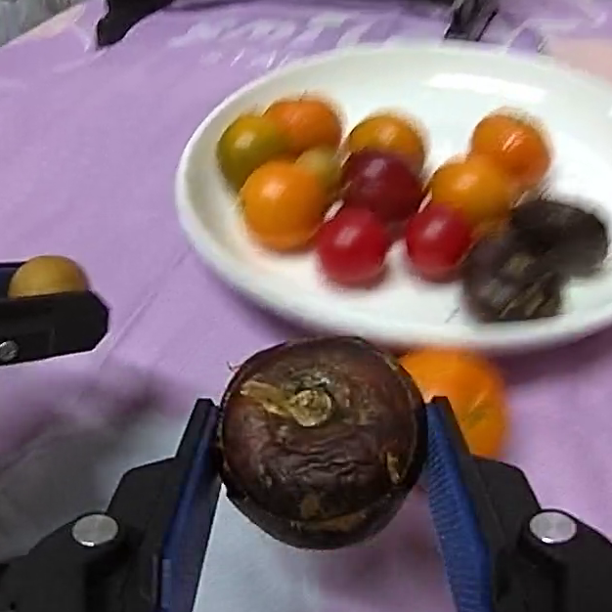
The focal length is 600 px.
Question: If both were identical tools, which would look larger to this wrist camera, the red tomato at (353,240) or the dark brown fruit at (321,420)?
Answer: the dark brown fruit

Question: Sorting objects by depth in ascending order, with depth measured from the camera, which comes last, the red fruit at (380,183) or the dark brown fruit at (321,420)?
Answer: the red fruit

